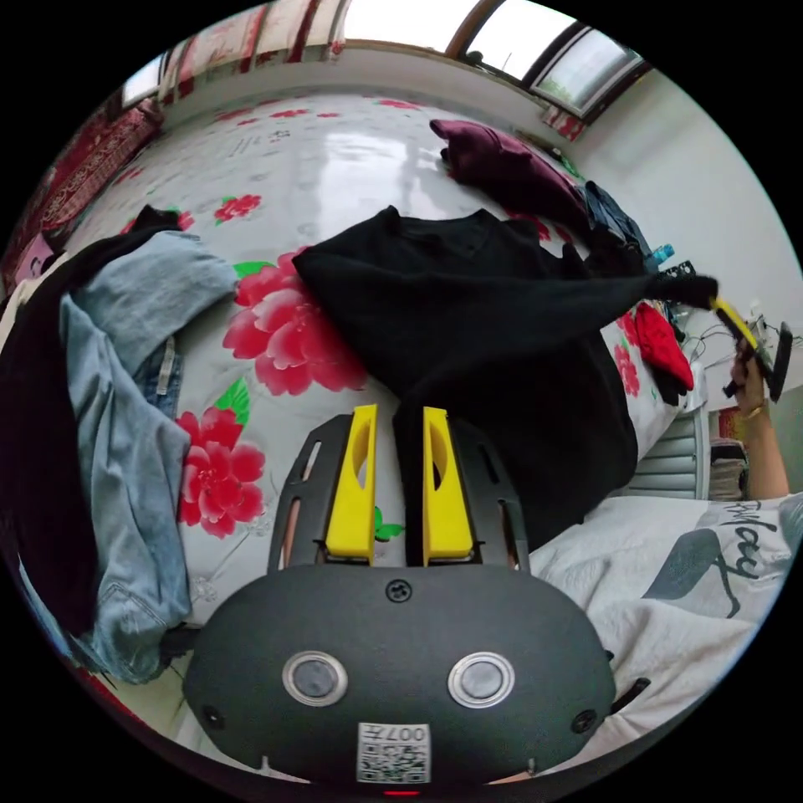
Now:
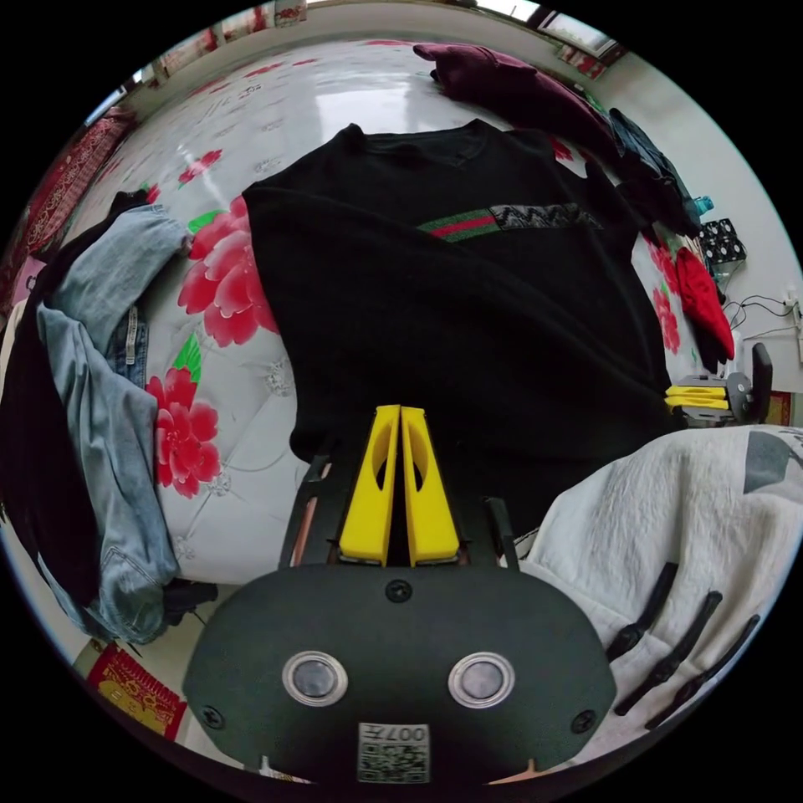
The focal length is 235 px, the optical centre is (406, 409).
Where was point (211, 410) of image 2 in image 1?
[257, 452]
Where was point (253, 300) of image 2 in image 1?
[308, 357]
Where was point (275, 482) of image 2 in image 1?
hidden
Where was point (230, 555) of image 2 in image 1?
hidden
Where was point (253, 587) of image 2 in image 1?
on the gripper
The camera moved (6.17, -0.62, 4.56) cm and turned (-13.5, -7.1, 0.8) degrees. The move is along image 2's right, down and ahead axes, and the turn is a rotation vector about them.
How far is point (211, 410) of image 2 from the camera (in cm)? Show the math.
Same point in image 1: (257, 452)
Lens distortion: too large to triangulate
Depth ≈ 17.0 cm
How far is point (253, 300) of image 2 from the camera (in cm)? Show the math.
Same point in image 1: (308, 357)
Lens distortion: too large to triangulate
Depth ≈ 17.0 cm
